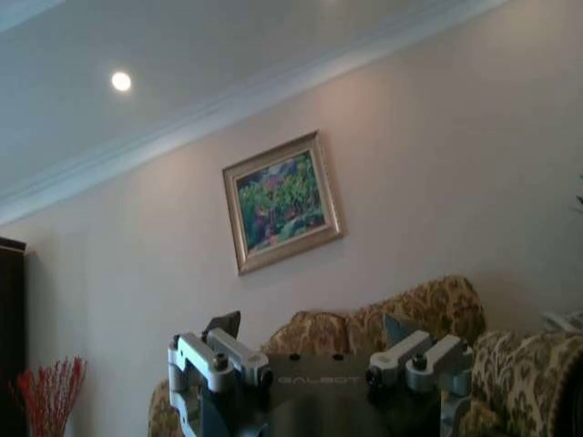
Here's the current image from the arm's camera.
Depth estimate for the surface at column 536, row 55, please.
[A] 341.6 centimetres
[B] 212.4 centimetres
[B]
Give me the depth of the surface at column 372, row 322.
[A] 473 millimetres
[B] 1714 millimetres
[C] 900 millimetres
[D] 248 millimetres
[B]
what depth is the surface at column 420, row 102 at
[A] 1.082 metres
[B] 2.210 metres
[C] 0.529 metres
[B]
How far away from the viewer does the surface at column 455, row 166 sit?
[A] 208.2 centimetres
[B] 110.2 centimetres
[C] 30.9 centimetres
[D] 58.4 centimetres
[A]
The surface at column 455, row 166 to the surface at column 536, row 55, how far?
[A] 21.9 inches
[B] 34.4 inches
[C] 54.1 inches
[B]
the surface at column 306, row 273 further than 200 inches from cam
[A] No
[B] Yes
[A]
